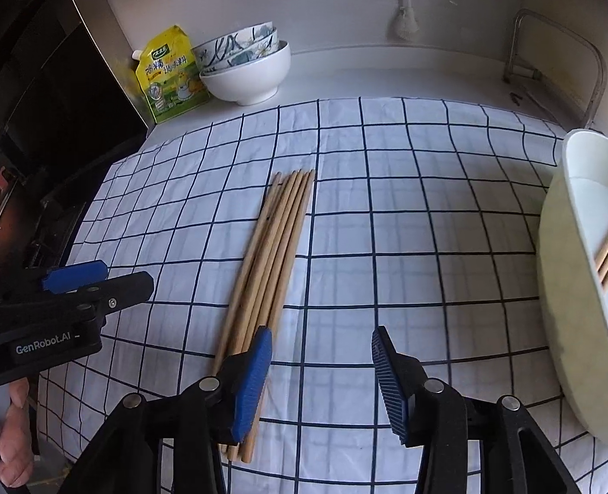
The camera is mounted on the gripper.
Measured from the camera, the surface at 368,449 is 12.1 centimetres away.
The z-distance from the camera to the surface at 278,332 is 17.2 centimetres.
The distance between the lens and the surface at 109,290 is 11.1 centimetres.
From the viewpoint of this photo, the surface at 316,222 is 21.3 centimetres away.
The front-to-back separation from the surface at 462,298 back to the surface at 400,127 is 9.4 centimetres.
